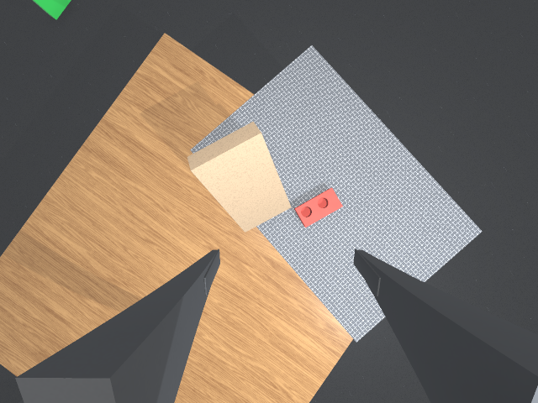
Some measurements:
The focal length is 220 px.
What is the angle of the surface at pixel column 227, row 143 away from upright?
54 deg.
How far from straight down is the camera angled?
2 deg.
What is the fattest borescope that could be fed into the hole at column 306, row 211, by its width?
2.7 cm.
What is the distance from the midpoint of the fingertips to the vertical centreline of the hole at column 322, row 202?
12.5 cm.
